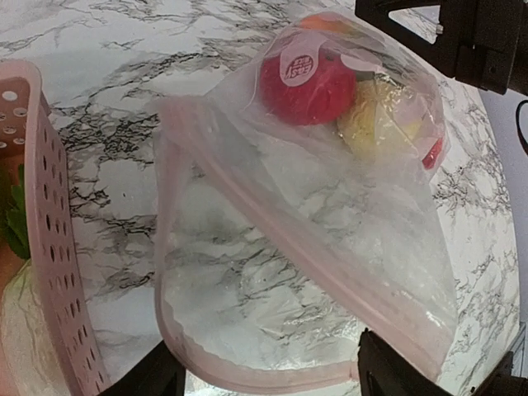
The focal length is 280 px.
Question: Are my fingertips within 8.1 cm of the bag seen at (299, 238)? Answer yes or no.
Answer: no

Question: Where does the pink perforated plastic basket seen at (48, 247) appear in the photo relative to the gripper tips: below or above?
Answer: above

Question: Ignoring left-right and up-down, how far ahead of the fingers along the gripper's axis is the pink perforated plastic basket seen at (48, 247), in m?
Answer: 0.011 m

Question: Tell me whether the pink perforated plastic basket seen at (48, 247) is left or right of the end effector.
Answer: left

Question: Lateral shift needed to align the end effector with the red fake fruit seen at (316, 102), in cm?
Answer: right by 3.2 cm

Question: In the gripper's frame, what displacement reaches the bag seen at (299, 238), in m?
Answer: right by 0.022 m, then down by 0.026 m, then forward by 0.123 m

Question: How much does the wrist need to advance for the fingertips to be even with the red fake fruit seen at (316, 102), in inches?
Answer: 5.4 in

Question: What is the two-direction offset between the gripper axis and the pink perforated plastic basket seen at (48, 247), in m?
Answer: left by 0.093 m, then up by 0.033 m

